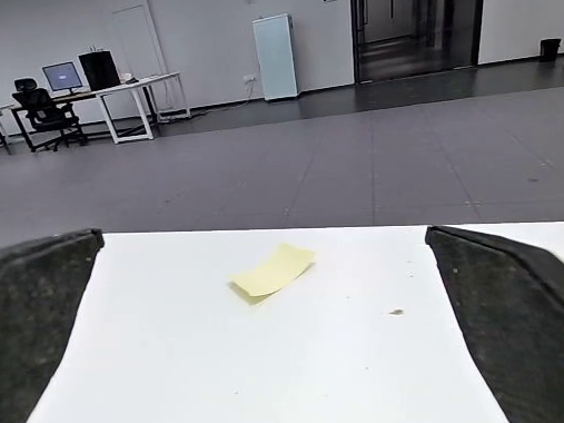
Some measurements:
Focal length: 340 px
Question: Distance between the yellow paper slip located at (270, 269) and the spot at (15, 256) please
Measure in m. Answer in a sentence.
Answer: Between the yellow paper slip located at (270, 269) and the spot at (15, 256), the distance is 0.295 m.

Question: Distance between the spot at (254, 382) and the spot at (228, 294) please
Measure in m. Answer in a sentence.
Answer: Between the spot at (254, 382) and the spot at (228, 294), the distance is 0.108 m.

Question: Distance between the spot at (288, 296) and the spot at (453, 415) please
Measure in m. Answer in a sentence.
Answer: Between the spot at (288, 296) and the spot at (453, 415), the distance is 0.159 m.

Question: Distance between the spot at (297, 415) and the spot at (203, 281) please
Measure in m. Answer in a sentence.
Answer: Between the spot at (297, 415) and the spot at (203, 281), the distance is 0.186 m.

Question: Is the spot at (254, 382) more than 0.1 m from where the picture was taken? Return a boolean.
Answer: True

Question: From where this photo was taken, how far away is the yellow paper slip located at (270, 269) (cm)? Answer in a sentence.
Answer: The distance between the lens and the yellow paper slip located at (270, 269) is 35.5 cm.

